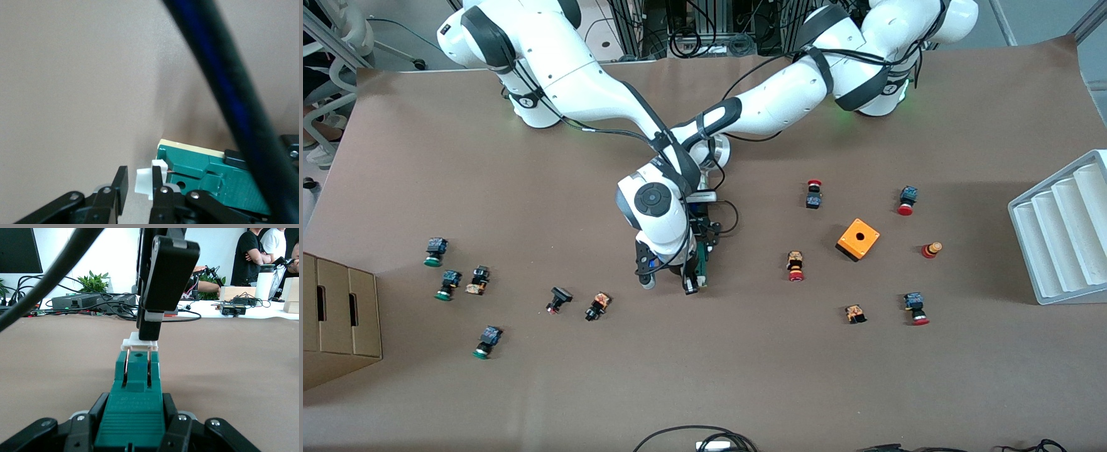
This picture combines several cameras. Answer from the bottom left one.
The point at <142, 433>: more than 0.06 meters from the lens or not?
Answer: yep
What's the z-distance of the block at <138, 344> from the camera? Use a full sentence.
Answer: The block at <138, 344> appears at a camera distance of 0.196 meters.
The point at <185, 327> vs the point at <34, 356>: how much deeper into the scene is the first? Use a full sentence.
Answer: Taking the point at <34, 356> as the reference, the point at <185, 327> is farther away by 0.184 meters.
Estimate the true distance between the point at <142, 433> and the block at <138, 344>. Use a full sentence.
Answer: The actual distance between the point at <142, 433> and the block at <138, 344> is close to 0.101 meters.
